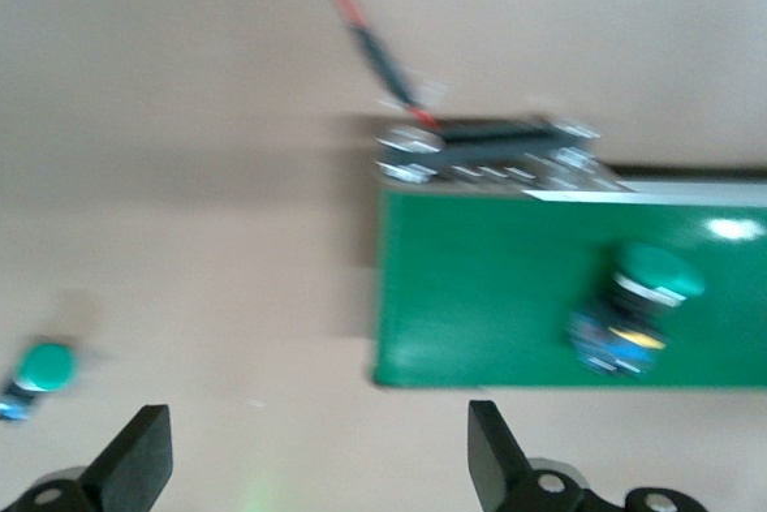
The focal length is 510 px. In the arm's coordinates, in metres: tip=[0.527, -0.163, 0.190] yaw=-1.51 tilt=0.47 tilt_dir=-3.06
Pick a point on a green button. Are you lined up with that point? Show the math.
Green button: at (653, 266)
Where the gripper would land: (333, 159)
Gap right in the picture ≈ 0.182 m
Gap up in the picture ≈ -0.036 m
Picture right, in the arm's axes = (cos(yaw), sin(yaw)) = (cos(-1.51), sin(-1.51)) = (0.061, -0.998)
Picture up, in the arm's axes = (-sin(yaw), cos(yaw)) = (0.998, 0.061)
Move = gap right · picture right + gap up · picture up = 0.182 · (0.061, -0.998) + (-0.036) · (0.998, 0.061) = (-0.025, -0.184) m
Goal = tip + move = (0.527, -0.163) + (-0.025, -0.184) = (0.502, -0.347) m
Distance to move = √((-0.025)² + (-0.184)²) = 0.186 m
Lined up (within 0.02 m)? 0.186 ≥ 0.02, so no
